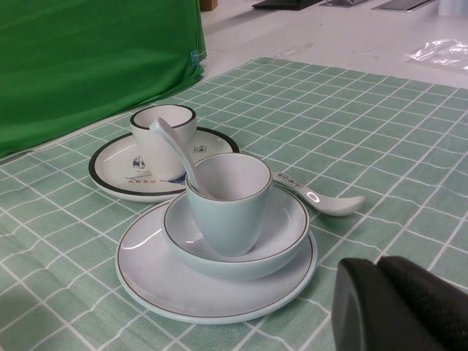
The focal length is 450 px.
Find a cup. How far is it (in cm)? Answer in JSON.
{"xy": [234, 174], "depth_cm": 40.9}
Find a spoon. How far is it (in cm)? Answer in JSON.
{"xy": [336, 207], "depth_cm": 45.7}
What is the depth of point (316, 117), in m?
0.695
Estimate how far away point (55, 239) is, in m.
0.465
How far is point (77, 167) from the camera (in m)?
0.605
